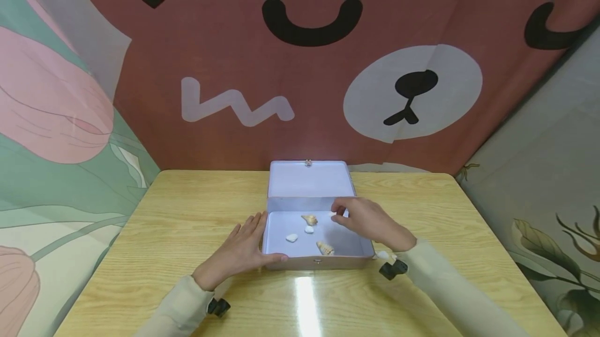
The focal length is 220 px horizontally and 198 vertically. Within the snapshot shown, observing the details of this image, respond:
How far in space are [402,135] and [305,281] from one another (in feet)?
1.641

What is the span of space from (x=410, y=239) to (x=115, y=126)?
717mm

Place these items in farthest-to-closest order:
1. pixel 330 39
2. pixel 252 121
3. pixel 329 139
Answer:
pixel 329 139 → pixel 252 121 → pixel 330 39

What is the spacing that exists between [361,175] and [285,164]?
0.837 ft

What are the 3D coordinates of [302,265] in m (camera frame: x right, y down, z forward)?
(0.010, 0.229, 0.474)

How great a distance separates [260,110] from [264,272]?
0.437m

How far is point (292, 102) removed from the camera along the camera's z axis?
0.563m

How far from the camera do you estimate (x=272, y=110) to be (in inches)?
22.53

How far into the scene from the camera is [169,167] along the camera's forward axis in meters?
0.754

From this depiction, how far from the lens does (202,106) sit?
55.3cm

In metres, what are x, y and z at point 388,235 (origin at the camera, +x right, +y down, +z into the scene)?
(0.160, 0.130, 0.389)

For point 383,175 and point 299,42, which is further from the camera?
point 383,175

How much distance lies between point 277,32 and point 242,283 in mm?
588

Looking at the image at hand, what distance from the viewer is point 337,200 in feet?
1.580

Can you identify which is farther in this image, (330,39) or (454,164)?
(454,164)

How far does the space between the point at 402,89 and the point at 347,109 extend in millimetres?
136

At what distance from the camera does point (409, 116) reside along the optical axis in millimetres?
599

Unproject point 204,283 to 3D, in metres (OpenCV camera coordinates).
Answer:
(-0.155, 0.213, 0.369)

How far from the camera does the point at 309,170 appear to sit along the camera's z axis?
70.3 cm

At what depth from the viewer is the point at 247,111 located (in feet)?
1.866

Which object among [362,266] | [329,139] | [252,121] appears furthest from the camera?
[329,139]

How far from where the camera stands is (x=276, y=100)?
0.550 m

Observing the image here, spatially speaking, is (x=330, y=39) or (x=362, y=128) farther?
(x=362, y=128)
